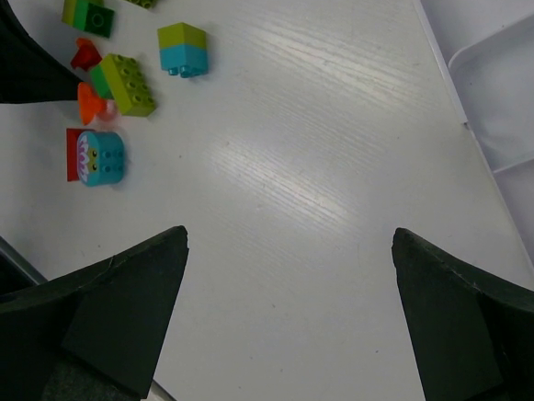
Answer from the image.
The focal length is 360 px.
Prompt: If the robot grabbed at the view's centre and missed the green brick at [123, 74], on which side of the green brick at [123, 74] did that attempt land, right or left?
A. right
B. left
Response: A

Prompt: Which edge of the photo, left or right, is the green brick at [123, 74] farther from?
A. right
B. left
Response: A

